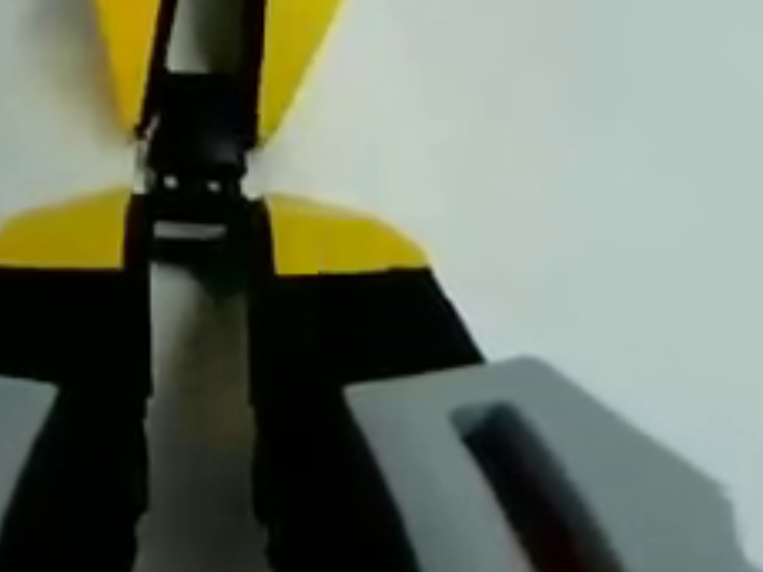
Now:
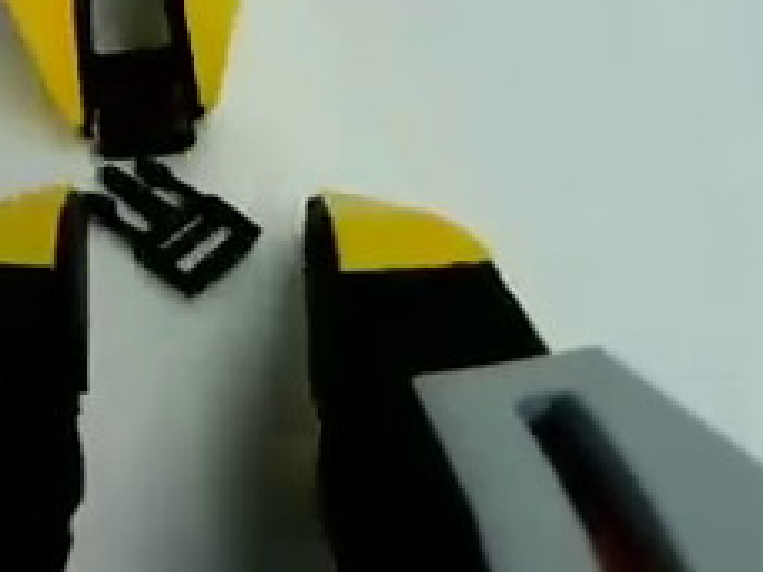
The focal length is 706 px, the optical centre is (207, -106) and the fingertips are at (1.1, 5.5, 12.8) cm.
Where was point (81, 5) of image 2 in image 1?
[167, 8]
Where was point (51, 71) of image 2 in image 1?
[122, 71]
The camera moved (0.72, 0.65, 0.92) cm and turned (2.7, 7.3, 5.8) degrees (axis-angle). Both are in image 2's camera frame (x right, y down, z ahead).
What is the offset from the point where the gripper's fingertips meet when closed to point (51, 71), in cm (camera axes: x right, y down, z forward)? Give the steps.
In image 1: (122, 71)
Lens distortion: too large to triangulate
Estimated depth ≈ 15.4 cm
Right of the camera ≈ -3.5 cm
Down from the camera ≈ 4.0 cm
From the fingertips = (right, down, depth) − fingertips = (-3.5, 4.0, 15.4) − (1.1, 5.5, 12.8) = (-4.6, -1.5, 2.6) cm
Would the fingertips close on that exact spot? no
